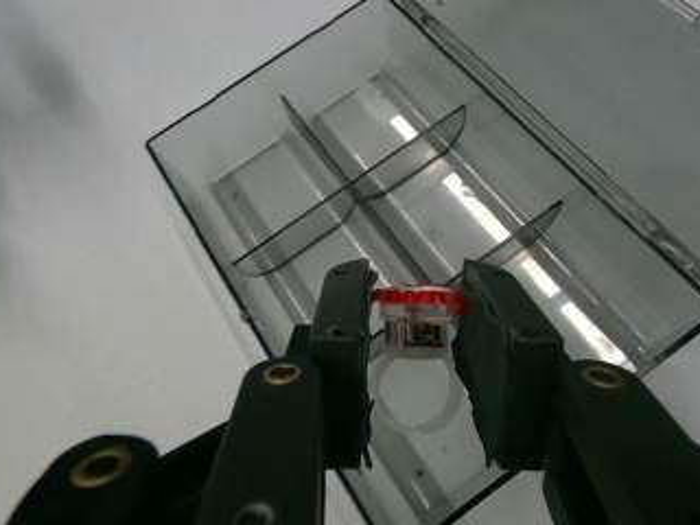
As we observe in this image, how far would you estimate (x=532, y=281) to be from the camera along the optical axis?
0.19m

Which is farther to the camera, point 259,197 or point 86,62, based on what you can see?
point 86,62

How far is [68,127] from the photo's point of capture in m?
0.28

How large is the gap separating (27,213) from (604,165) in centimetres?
29.4

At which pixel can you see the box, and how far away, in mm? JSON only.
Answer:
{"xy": [230, 184], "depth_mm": 241}

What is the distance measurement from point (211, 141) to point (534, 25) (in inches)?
6.69

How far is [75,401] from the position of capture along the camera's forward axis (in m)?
0.22

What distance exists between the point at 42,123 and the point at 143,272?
0.13m

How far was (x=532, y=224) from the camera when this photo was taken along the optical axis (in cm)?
17.8

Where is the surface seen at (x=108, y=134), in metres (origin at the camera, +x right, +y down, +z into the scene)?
(-0.136, -0.072, 0.272)

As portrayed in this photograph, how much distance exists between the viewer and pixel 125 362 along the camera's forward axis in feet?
0.72

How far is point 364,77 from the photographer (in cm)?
24.1

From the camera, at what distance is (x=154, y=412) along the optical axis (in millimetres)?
208

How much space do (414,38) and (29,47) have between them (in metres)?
0.26

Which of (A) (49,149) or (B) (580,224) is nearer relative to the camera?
(B) (580,224)

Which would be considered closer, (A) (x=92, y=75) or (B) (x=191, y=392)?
(B) (x=191, y=392)

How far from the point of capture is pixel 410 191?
217 millimetres

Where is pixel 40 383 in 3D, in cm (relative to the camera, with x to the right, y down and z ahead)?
(-14.4, 5.7, 22.5)
